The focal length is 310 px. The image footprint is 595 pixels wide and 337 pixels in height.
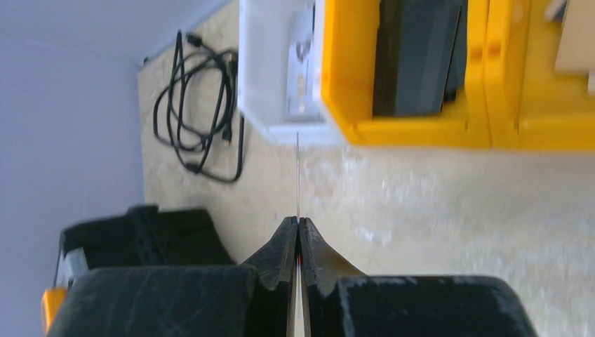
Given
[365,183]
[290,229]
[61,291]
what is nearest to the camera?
[290,229]

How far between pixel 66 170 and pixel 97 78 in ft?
0.720

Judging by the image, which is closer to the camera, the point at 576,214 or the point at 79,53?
the point at 576,214

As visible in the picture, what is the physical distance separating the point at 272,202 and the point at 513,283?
0.283m

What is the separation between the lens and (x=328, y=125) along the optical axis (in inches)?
11.50

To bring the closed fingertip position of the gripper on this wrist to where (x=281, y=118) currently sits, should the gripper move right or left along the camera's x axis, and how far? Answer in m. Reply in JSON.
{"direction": "left", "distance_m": 0.025}

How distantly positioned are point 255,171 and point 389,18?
0.873 ft

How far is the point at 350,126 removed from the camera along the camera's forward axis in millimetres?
274

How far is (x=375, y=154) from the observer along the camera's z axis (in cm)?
31.4

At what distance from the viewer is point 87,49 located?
2.135 ft

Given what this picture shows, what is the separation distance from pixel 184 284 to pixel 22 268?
2.620 feet

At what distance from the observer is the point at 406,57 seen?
264 millimetres

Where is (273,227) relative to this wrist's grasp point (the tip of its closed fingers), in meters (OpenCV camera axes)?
(-0.039, 0.049, 0.276)

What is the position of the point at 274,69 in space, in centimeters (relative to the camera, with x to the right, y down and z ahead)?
(-3.3, -12.1, 35.6)

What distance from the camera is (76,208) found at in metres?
0.658

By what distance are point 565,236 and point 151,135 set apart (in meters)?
0.735

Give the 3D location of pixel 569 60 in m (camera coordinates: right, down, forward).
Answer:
(0.171, -0.072, 0.193)

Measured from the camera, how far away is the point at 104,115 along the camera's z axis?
70.3cm

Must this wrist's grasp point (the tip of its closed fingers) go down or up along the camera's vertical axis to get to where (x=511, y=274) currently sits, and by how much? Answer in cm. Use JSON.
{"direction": "down", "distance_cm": 5.4}

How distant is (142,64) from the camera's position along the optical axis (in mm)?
740

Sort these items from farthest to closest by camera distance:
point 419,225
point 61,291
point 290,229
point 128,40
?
point 128,40
point 61,291
point 419,225
point 290,229

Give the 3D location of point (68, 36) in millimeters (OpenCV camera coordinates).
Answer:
(-460, -268, 590)

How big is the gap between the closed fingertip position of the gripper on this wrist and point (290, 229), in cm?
2.9

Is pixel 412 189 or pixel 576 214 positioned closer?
pixel 576 214

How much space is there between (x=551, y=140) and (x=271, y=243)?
18.9 cm

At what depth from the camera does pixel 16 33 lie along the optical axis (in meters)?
0.574
